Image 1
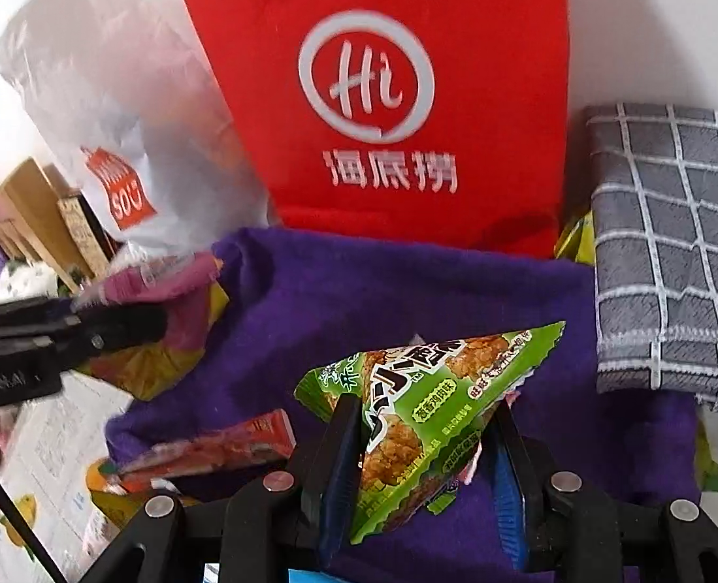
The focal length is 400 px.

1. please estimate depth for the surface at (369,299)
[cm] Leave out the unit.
29.6
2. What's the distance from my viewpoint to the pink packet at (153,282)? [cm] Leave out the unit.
16.4
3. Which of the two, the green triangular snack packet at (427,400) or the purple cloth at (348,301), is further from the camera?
purple cloth
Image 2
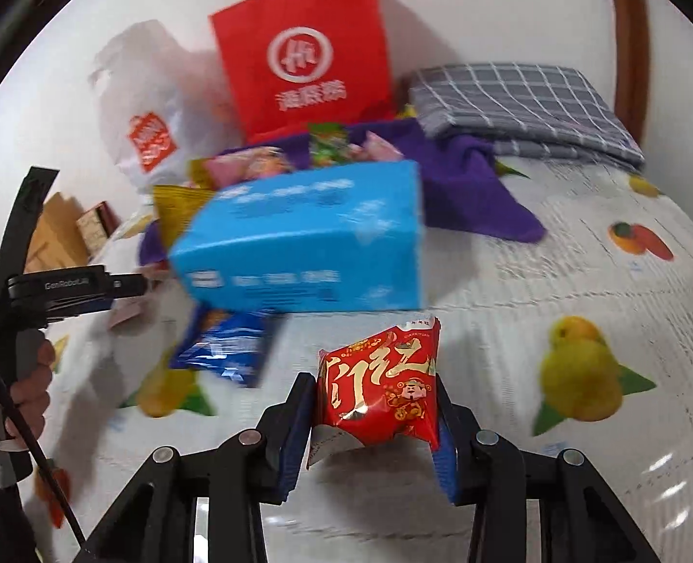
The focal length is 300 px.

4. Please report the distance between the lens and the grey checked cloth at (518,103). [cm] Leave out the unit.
31.1
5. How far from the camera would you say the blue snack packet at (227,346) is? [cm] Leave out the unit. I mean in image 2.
15.6
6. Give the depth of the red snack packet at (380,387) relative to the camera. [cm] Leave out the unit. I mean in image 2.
9.1
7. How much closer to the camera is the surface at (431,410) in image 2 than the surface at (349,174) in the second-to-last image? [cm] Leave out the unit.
18.6
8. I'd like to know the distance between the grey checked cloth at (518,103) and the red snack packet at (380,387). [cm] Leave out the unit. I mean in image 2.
42.4
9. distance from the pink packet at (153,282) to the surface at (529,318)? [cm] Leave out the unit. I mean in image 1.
21.9
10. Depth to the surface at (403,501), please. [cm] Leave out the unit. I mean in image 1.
8.1
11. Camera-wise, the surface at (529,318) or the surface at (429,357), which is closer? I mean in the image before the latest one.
surface at (429,357)
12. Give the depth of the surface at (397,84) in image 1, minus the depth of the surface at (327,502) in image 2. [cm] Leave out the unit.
10.2
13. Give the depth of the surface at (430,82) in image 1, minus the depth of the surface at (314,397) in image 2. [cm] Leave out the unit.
8.8
